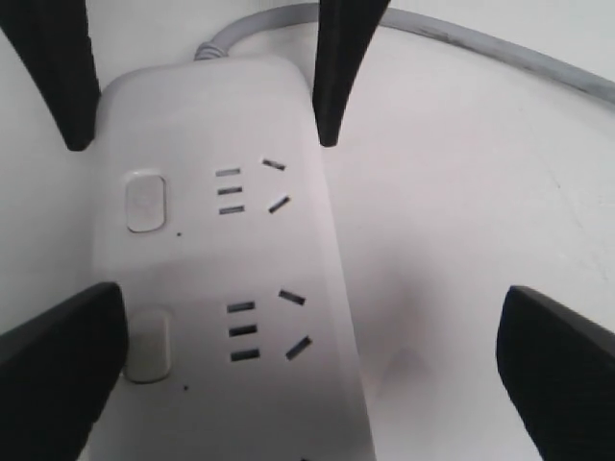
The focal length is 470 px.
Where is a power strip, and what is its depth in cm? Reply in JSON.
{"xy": [214, 232], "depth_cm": 13.0}
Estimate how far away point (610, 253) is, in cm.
15.8
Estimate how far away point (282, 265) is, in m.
0.127
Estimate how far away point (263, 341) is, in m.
0.119
